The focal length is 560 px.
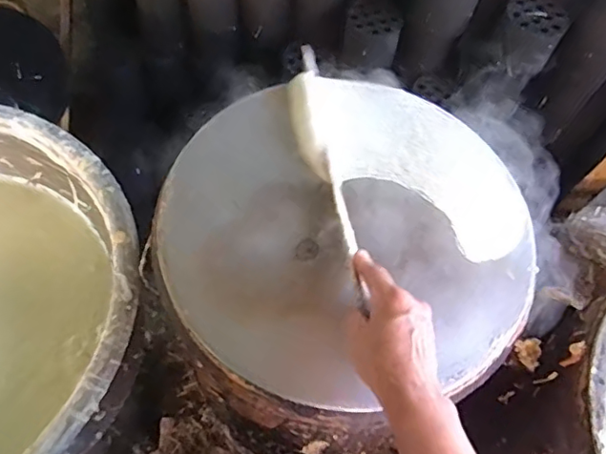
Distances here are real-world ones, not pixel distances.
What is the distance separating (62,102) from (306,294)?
2.468 feet

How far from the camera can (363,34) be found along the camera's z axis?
1003 mm

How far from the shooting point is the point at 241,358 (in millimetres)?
494

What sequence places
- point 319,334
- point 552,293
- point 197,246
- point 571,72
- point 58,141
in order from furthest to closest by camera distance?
point 571,72, point 58,141, point 552,293, point 197,246, point 319,334

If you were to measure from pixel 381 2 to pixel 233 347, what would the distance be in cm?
74.3

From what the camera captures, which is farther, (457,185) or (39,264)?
(39,264)

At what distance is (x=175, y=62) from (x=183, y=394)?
670 millimetres

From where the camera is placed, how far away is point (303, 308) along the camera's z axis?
19.74 inches

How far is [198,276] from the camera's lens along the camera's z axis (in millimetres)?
530

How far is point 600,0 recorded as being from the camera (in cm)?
84.4

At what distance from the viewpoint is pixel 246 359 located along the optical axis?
49.3 cm

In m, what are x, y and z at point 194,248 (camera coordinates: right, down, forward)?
(-0.106, 0.021, 0.543)

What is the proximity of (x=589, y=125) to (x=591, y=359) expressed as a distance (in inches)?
33.15

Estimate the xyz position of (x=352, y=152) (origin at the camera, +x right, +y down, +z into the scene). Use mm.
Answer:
(52, -79, 591)

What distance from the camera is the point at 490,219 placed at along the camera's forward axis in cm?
57.9

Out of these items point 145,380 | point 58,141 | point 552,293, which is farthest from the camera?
point 145,380

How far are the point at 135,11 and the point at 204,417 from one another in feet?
2.634

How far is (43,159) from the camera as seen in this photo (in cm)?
80.7

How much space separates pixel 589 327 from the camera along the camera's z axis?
531 mm

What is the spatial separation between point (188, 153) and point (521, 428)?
46.9cm

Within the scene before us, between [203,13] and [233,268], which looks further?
[203,13]

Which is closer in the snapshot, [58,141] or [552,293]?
[552,293]

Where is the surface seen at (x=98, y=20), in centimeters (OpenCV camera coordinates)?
(-41.5, -41.9, 112.8)
